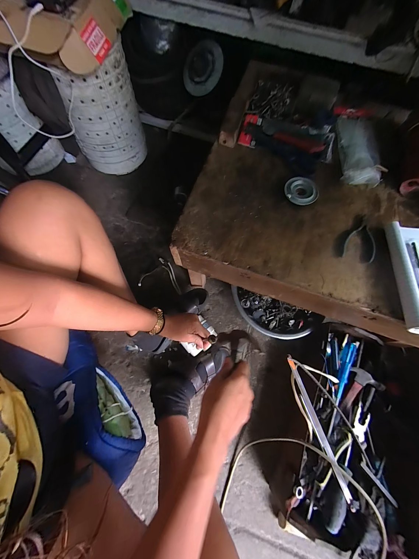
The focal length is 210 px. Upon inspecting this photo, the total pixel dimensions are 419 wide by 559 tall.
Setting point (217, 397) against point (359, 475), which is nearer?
point (217, 397)

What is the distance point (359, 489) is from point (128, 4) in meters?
1.304

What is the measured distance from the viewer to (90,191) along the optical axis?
2.766 ft

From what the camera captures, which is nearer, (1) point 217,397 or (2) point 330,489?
(1) point 217,397

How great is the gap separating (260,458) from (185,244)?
60.6cm

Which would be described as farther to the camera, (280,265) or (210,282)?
(210,282)

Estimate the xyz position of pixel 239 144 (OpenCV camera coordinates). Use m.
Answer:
(0.074, -0.336, 0.522)

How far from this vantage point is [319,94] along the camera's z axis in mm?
511

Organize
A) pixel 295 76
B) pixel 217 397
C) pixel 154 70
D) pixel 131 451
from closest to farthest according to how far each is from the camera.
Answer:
pixel 217 397, pixel 131 451, pixel 295 76, pixel 154 70

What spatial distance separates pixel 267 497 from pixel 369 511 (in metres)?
0.239

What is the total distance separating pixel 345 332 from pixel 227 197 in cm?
50.1

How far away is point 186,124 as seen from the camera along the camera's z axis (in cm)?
90.7

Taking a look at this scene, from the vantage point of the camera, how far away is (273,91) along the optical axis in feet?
1.675

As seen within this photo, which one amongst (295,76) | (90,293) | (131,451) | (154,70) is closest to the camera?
(90,293)

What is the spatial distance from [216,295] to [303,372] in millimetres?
342

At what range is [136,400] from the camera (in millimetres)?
618

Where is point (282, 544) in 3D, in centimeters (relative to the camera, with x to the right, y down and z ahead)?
(18.3, 66.2, 52.2)

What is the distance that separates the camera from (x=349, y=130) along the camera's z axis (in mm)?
538

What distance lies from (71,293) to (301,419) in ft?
2.157

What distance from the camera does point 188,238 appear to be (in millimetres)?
433

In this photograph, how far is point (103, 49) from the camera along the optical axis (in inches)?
18.96

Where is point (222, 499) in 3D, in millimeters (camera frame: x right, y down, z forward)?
(34, 563, 535)

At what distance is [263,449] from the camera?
562 millimetres
